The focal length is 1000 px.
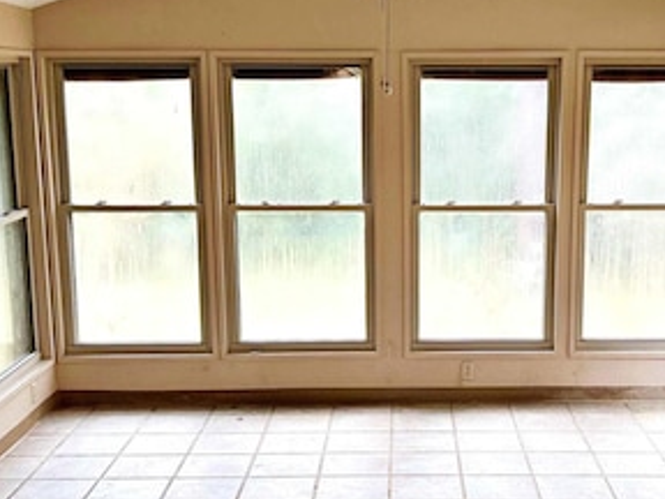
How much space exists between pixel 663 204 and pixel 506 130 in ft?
3.49

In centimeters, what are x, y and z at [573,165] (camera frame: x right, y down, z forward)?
(144, -50, 591)

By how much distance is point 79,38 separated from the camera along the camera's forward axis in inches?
234

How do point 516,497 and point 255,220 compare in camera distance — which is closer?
point 516,497

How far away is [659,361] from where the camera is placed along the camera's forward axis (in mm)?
6058

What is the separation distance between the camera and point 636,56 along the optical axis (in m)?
5.81

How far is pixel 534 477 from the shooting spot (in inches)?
195

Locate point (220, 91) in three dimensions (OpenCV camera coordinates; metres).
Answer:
(-0.64, -0.92, 5.99)

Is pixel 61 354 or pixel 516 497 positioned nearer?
pixel 516 497

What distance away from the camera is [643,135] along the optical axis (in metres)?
5.96

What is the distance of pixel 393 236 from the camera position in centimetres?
605

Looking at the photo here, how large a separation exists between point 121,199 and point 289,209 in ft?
3.31

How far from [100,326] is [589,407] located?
120 inches

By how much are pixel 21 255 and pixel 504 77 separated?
301cm

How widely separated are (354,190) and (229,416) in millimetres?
1543

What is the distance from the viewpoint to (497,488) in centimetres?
482

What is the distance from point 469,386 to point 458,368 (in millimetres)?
139

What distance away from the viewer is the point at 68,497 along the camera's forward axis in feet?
16.1

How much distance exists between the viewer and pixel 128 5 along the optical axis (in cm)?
592

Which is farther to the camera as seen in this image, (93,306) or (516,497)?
(93,306)

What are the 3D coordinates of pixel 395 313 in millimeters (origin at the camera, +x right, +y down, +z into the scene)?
(394, 391, 6129)
